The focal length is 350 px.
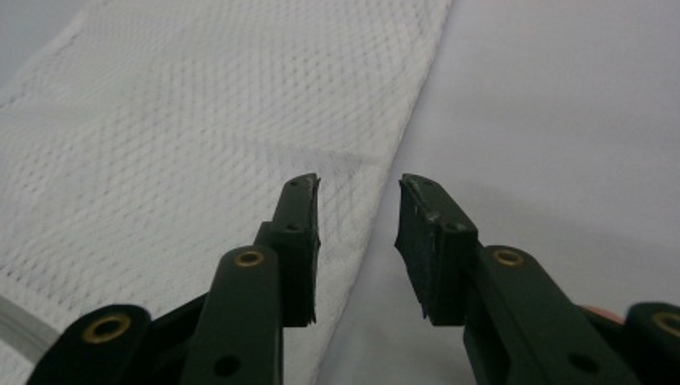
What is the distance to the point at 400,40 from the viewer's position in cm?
18.5

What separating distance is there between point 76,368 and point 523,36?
0.643ft

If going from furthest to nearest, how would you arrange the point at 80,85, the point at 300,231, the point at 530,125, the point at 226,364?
the point at 80,85
the point at 530,125
the point at 300,231
the point at 226,364

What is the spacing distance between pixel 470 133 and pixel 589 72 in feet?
0.184

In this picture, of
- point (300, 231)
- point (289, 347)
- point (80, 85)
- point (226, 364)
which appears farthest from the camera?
point (80, 85)

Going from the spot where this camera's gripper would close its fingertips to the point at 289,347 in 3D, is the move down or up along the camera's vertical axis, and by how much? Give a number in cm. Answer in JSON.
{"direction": "down", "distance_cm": 4.1}

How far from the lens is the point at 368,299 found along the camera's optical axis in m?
0.124

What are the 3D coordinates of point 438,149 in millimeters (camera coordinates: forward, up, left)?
(145, 18, -41)

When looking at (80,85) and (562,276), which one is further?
(80,85)

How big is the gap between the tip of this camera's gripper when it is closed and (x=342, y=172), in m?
0.045

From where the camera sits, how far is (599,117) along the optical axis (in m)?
0.134

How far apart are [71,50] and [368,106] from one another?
0.883 feet

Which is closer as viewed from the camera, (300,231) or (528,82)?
(300,231)

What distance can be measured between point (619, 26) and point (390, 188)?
125 mm

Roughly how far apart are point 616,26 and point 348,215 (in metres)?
0.145

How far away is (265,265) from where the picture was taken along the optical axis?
0.070 meters

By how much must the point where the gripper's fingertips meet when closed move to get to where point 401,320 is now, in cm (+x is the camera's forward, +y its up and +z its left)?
(0.5, -3.7, -1.2)

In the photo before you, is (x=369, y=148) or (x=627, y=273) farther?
(x=369, y=148)

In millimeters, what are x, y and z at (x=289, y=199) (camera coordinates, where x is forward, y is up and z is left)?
(93, -2, 13)

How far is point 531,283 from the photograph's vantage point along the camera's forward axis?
62 millimetres

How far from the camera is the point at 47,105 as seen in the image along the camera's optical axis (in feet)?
0.817

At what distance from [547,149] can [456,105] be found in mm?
42

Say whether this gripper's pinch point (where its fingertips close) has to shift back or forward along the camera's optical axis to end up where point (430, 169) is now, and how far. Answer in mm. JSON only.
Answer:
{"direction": "forward", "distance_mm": 30}

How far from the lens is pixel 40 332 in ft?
0.506

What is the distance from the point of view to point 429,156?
0.145 metres

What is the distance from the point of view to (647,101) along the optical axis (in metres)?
0.132

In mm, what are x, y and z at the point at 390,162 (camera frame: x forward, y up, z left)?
(149, 13, -22)
